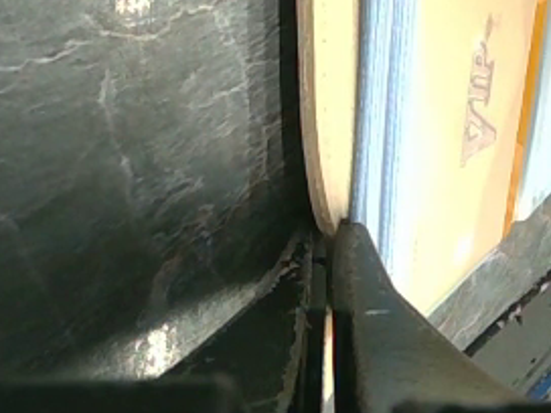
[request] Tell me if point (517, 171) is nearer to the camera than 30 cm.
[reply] Yes
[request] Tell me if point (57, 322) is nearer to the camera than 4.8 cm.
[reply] No
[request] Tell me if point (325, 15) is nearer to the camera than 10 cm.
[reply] No
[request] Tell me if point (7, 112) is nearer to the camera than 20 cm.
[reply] Yes
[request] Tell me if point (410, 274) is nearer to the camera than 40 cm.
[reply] Yes
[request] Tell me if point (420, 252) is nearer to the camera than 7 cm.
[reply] No
